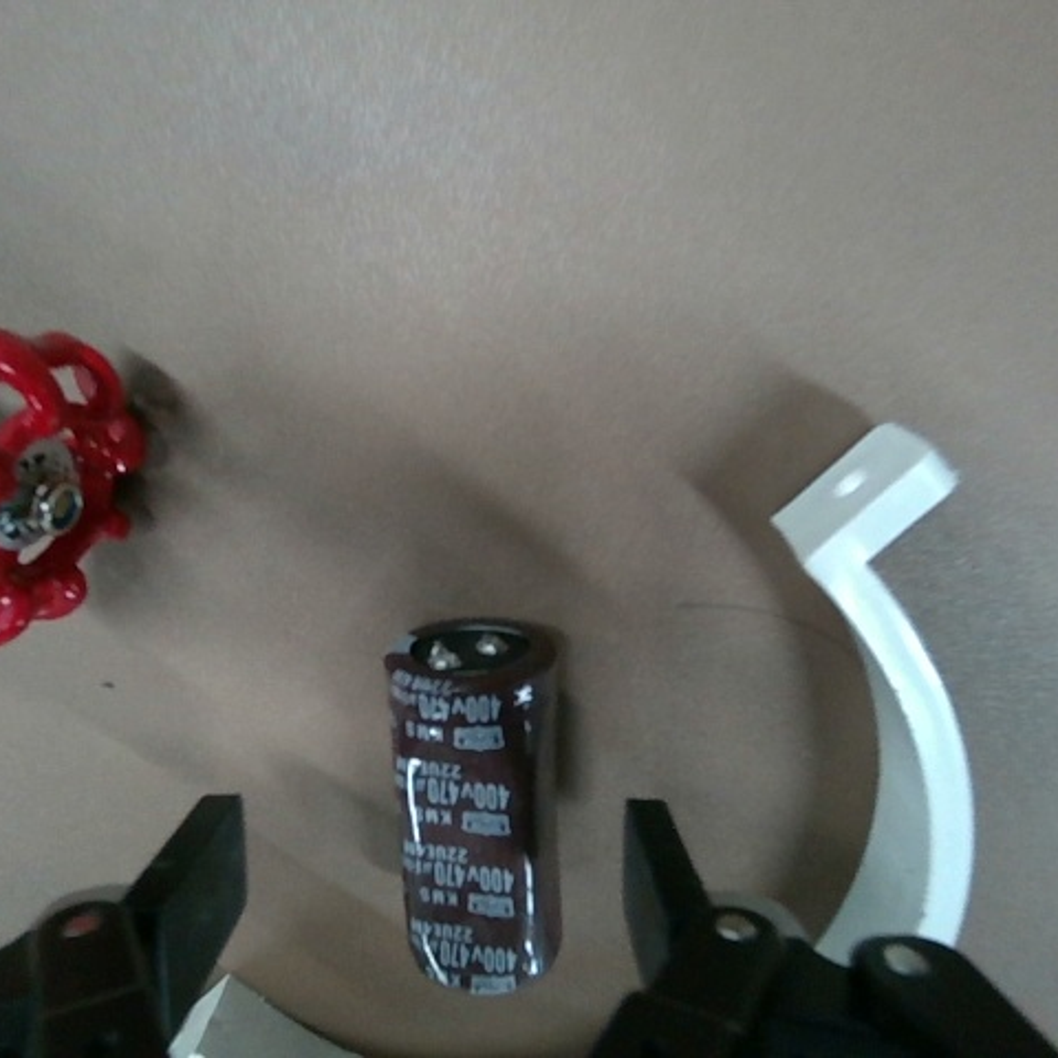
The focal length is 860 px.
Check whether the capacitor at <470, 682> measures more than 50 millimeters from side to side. no
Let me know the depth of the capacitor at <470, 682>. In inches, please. around 5.5 inches
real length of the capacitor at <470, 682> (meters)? around 0.067 meters
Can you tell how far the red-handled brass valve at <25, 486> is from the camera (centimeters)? around 12.4 centimeters
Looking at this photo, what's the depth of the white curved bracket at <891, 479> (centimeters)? around 13.3 centimeters
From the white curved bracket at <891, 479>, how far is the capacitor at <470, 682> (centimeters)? around 7.4 centimeters
